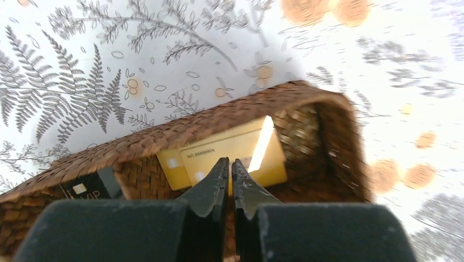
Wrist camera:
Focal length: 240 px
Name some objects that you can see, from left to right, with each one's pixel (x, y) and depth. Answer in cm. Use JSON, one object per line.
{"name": "black card", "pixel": [91, 186], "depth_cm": 22.1}
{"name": "yellow card", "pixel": [170, 161], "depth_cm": 20.8}
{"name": "yellow card", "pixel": [261, 152], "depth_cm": 20.5}
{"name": "brown wicker basket", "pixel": [317, 129], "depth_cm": 21.6}

